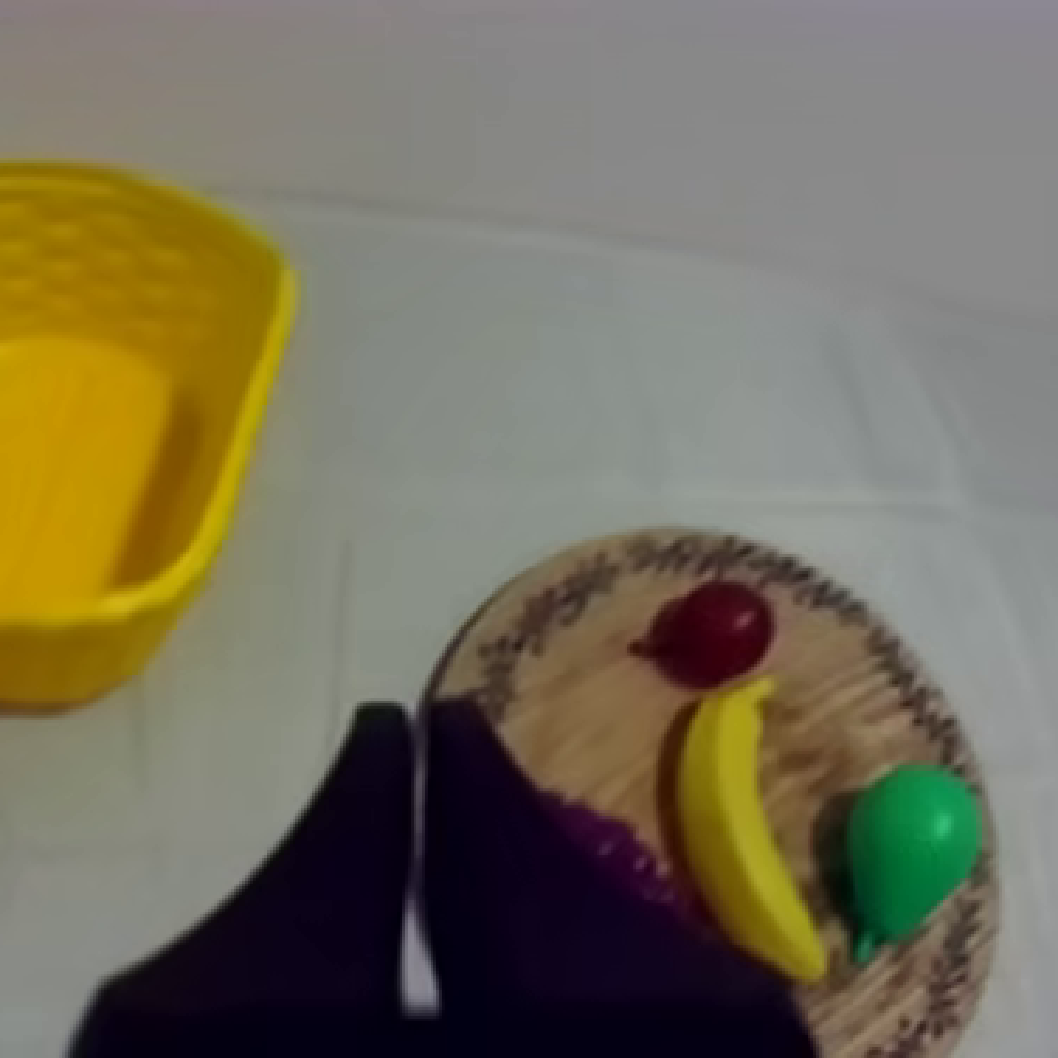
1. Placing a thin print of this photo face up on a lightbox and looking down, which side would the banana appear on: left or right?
right
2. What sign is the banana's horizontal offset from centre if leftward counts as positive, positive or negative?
negative
